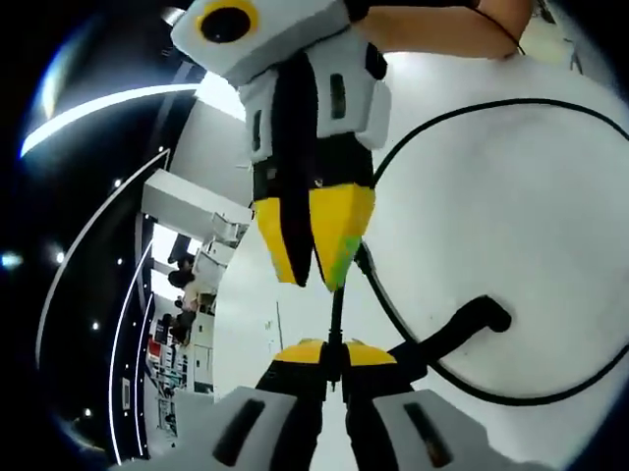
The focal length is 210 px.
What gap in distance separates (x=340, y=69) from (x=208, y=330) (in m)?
2.43

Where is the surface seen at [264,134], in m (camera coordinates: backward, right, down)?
(-0.093, -0.034, -0.055)

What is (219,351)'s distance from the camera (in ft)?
1.96

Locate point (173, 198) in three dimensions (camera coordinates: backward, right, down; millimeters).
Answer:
(-3091, -3035, -816)

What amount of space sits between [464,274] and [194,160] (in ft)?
18.05

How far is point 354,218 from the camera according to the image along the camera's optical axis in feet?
0.26

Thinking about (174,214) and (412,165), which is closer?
(412,165)

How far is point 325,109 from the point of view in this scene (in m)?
0.07

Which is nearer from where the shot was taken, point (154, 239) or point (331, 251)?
point (331, 251)

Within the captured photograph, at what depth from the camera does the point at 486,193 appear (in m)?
0.14

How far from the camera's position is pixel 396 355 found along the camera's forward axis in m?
0.15

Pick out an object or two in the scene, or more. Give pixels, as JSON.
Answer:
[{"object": "charging cable", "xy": [462, 111]}, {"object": "white table", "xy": [511, 235]}]

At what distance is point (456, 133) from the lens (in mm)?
173

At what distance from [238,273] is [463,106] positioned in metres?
0.74

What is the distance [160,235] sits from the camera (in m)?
4.66

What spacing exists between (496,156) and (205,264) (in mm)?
2415

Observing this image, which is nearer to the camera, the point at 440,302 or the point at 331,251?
the point at 331,251

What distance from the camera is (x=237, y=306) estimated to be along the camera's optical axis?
1.814ft
